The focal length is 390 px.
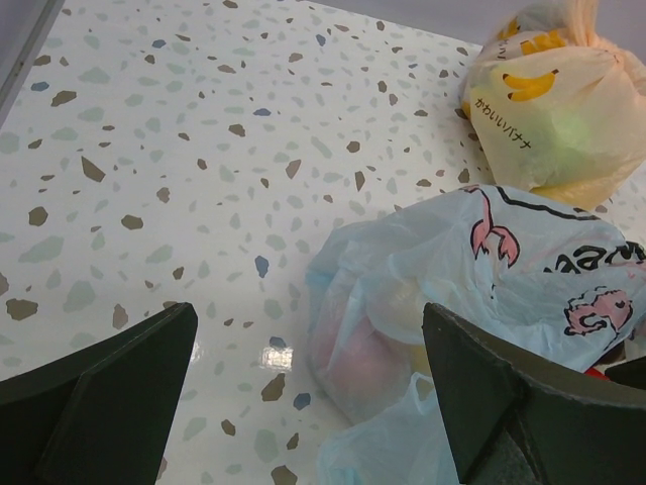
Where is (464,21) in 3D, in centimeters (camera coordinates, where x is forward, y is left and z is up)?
(58.5, -20.3, 33.6)

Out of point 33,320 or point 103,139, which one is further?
point 103,139

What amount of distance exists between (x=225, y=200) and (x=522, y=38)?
36.6cm

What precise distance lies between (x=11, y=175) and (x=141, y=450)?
35.4 cm

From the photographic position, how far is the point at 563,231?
0.920ft

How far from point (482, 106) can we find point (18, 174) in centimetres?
46.1

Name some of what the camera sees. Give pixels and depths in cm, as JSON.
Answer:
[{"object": "pink fruit", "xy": [353, 354], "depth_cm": 27.6}, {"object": "bag", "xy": [505, 263], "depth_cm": 26.5}]

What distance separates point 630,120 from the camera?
391mm

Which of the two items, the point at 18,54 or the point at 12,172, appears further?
the point at 18,54

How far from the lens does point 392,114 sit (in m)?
0.487

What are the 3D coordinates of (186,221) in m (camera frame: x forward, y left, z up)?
(0.366, 0.134, 0.022)

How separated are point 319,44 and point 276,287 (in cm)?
33.4

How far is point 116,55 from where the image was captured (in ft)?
1.393

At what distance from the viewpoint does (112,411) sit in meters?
0.089

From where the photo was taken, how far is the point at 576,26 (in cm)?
40.9

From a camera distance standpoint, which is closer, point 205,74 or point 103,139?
point 103,139

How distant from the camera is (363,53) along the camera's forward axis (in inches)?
20.54

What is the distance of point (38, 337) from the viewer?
29.9cm
